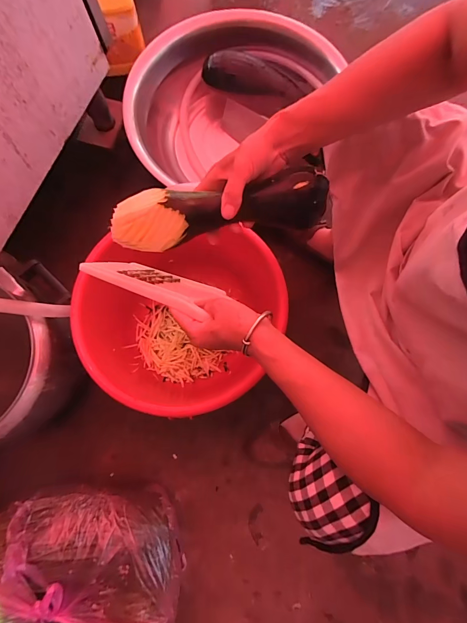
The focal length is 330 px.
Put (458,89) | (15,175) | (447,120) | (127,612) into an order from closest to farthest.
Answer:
(458,89), (447,120), (127,612), (15,175)

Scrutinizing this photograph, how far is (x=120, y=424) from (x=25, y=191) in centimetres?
59.0

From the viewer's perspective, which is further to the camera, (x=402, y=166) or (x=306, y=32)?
(x=306, y=32)

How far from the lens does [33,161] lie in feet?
2.425

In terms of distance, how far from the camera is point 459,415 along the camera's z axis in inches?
11.52

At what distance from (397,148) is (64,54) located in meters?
0.703

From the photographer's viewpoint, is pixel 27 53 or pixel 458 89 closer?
pixel 458 89

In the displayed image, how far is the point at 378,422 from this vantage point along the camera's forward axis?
0.310 metres

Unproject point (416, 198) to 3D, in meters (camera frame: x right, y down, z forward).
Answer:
(0.265, -0.163, 0.479)

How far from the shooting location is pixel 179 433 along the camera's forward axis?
81.5 cm

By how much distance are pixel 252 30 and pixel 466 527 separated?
113.4cm

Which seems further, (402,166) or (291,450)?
(291,450)

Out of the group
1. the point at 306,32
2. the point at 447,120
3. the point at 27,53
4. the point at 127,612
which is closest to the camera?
the point at 447,120

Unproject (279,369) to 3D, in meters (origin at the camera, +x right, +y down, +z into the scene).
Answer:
(0.050, 0.064, 0.361)

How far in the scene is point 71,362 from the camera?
69.7 centimetres

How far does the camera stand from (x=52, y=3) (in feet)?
2.139

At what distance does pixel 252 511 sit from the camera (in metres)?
0.758

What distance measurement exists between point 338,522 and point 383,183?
1.488 ft

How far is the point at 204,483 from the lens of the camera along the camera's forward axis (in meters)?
0.764

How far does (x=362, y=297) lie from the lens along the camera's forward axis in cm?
54.1

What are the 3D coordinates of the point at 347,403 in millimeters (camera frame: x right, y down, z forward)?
(116, 93, 332)

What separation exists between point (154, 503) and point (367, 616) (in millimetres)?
546

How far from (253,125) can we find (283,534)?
103.8cm
